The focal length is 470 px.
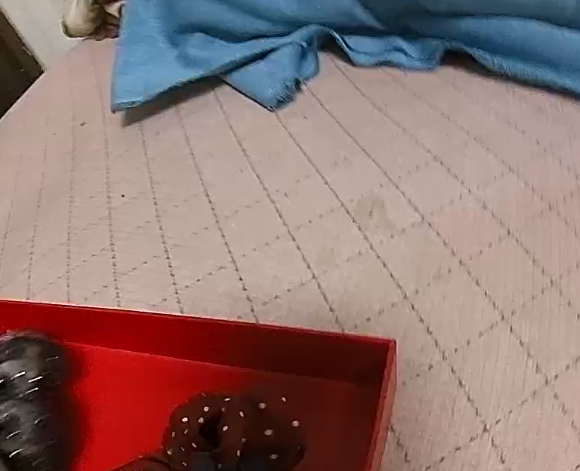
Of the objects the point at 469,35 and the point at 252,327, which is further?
the point at 469,35

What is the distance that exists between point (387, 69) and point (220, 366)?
0.929 ft

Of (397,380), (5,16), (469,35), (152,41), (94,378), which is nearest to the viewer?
(397,380)

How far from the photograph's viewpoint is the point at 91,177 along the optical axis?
357mm

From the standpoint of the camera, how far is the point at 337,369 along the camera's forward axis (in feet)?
0.573

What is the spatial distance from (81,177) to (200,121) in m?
0.110

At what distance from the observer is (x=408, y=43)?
0.379 metres

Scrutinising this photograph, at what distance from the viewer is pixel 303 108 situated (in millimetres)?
343

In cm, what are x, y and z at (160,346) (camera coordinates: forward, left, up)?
(20.1, 5.9, -5.0)

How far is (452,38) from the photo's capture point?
35.1 cm

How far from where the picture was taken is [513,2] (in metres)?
0.302

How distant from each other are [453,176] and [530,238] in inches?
2.40

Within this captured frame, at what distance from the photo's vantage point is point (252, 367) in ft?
0.631

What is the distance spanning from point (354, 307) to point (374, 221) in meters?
0.056

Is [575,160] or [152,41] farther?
[152,41]

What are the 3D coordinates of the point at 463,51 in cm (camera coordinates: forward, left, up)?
(34.5, -14.5, 15.7)

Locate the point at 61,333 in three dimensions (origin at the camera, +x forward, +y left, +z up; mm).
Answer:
(220, 121, -49)

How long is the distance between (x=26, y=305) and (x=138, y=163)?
0.546ft

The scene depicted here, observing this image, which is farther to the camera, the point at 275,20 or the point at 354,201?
the point at 275,20

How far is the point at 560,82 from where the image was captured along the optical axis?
0.298m

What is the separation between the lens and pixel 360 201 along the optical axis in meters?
0.260

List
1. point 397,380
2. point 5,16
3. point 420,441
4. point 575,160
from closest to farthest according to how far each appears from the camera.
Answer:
point 420,441 < point 397,380 < point 575,160 < point 5,16

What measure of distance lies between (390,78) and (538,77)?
118 mm
